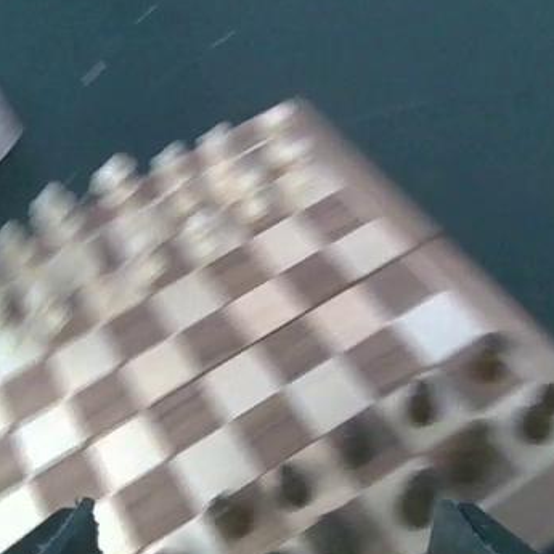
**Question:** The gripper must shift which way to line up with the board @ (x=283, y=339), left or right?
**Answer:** right

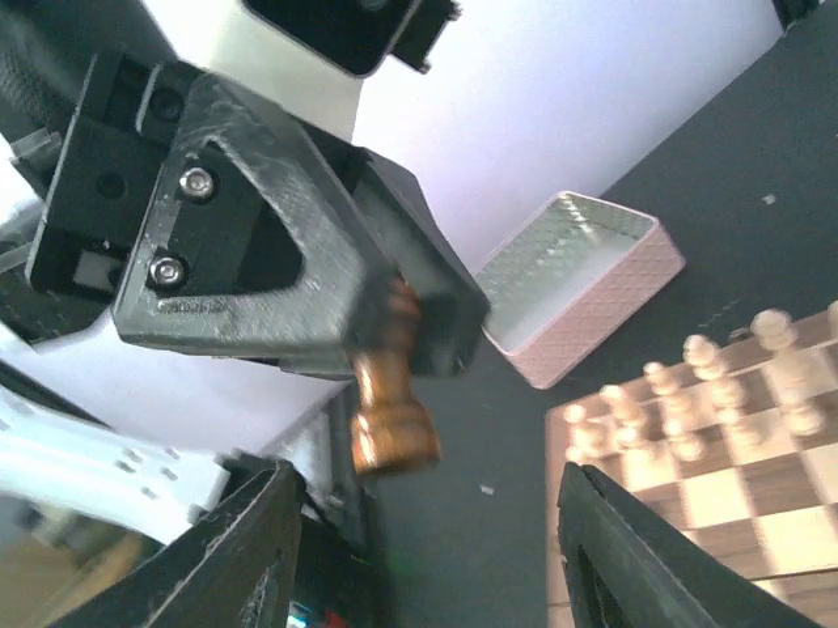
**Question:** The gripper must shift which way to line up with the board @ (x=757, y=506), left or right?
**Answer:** right

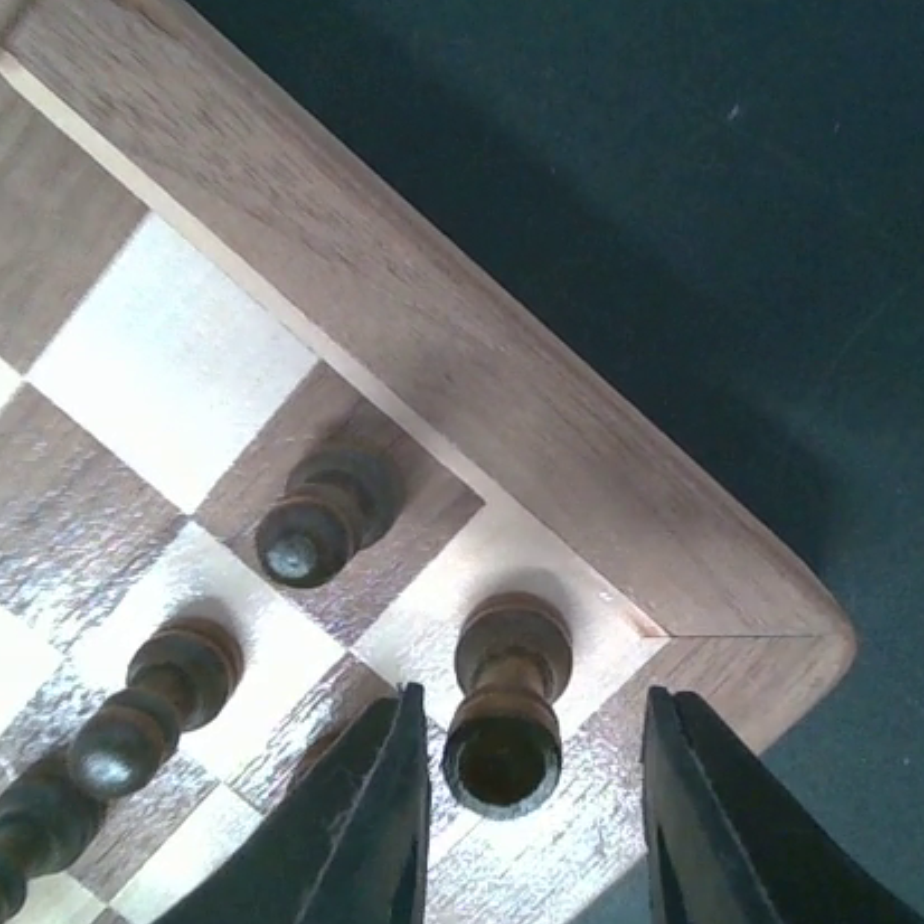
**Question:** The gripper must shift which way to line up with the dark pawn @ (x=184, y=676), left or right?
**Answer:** left

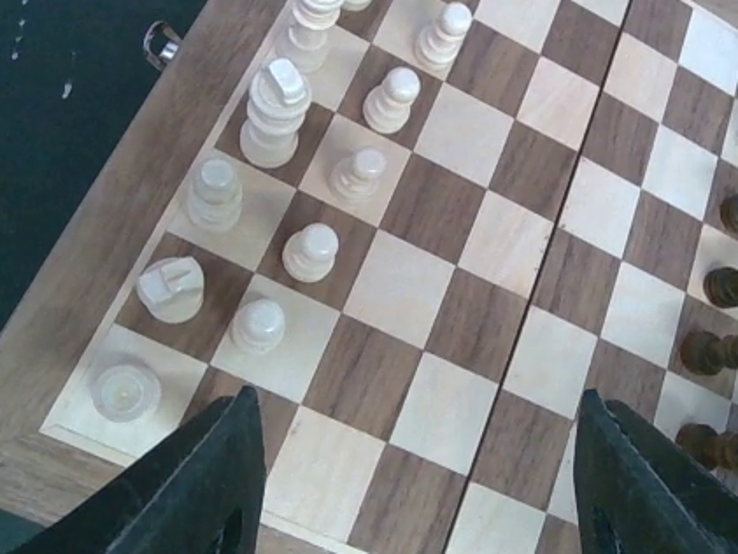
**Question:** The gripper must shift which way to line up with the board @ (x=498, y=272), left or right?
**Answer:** right

